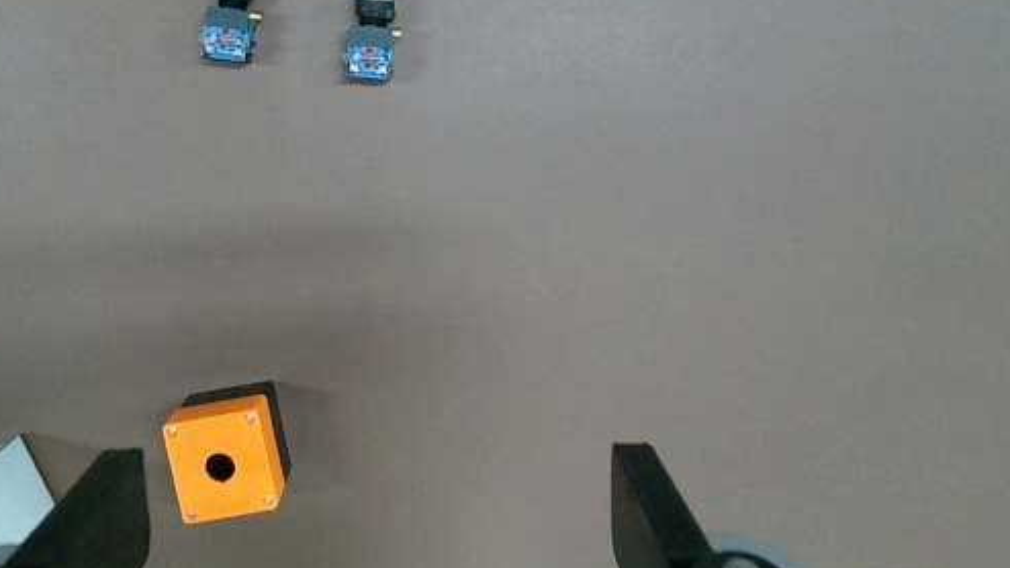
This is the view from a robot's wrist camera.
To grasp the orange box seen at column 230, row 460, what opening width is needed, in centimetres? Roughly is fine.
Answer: 9 cm
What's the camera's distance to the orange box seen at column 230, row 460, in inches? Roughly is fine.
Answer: 23 in
